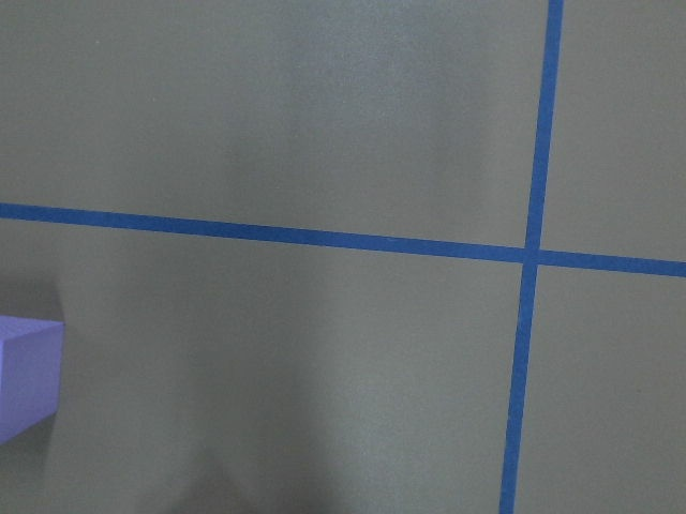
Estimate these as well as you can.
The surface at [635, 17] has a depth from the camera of thirty-three centimetres.
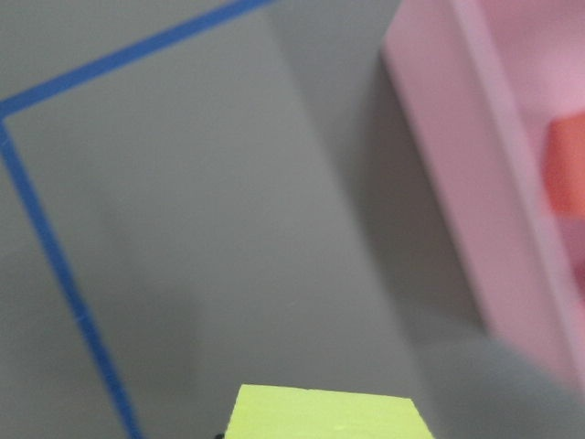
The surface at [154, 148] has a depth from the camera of twenty-seven centimetres.
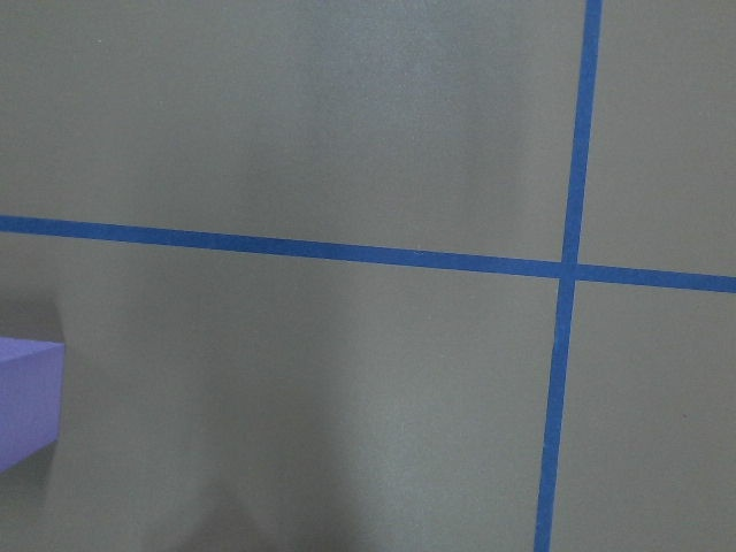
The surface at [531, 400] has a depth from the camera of thirty-three centimetres.
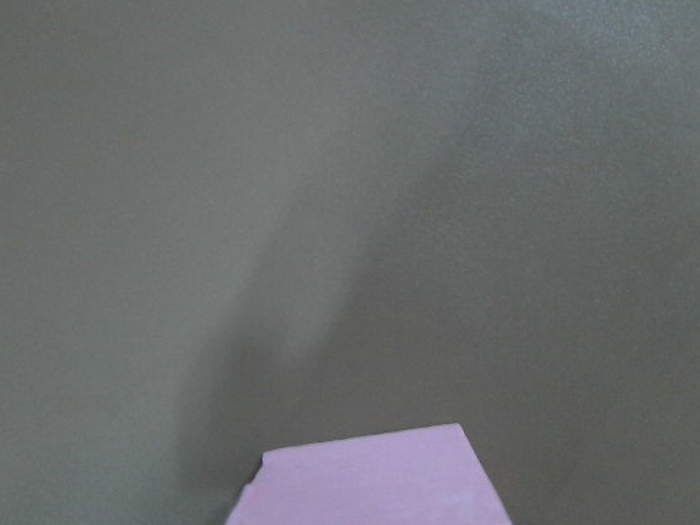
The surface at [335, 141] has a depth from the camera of seventeen centimetres.
